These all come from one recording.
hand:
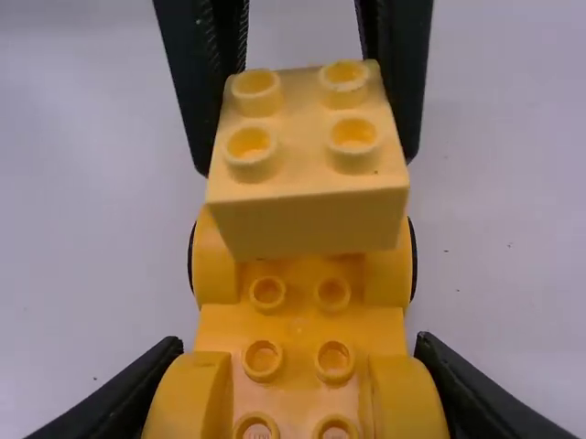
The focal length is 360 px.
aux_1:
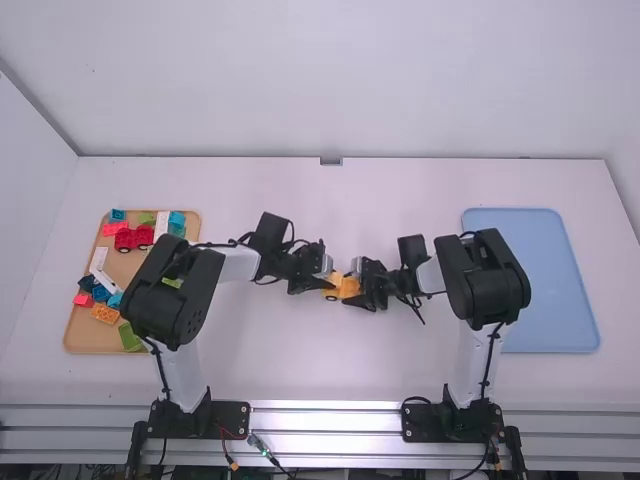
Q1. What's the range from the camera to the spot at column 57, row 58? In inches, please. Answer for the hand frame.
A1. 9 inches

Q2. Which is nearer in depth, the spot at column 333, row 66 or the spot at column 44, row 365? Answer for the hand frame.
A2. the spot at column 333, row 66

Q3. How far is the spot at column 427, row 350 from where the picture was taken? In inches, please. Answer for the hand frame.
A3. 3 inches

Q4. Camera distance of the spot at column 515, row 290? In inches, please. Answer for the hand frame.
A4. 4 inches

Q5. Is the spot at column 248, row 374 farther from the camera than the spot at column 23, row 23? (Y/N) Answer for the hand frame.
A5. N

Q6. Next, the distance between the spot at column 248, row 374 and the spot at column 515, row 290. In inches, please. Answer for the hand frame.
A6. 3 inches

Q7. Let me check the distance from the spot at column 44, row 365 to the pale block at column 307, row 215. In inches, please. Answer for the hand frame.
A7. 4 inches

